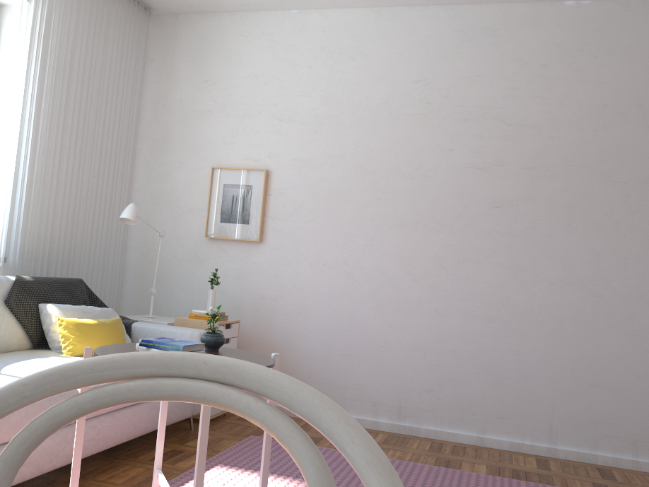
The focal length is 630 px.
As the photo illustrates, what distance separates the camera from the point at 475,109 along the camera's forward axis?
13.7 ft

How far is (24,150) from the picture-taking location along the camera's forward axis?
3.67 metres

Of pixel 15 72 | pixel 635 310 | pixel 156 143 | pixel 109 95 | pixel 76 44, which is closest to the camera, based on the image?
pixel 15 72

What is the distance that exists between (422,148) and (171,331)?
2.03 meters

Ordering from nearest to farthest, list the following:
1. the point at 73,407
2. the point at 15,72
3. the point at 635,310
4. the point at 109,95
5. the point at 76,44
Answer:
1. the point at 73,407
2. the point at 15,72
3. the point at 635,310
4. the point at 76,44
5. the point at 109,95

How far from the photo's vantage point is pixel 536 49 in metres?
4.09

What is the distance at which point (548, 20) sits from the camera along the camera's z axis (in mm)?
4083

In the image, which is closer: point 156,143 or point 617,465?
point 617,465

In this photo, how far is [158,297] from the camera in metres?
4.73

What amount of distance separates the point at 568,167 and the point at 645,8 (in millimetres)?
1094

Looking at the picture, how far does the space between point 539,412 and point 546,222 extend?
1202 millimetres

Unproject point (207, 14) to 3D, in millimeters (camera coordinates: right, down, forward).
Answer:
(-889, -1741, 4793)

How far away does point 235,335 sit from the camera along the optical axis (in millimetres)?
4225

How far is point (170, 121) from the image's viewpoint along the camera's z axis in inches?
190

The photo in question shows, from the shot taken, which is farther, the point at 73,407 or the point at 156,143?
the point at 156,143

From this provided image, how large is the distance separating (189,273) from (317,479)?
173 inches

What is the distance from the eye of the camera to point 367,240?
14.1ft

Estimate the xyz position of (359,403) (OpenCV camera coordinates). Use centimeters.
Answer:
(24, 108, 424)

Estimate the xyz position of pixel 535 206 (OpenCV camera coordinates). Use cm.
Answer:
(136, -24, 402)

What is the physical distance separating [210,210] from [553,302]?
2.46 m

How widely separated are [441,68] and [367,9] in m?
0.70

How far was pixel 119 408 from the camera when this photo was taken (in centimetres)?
298
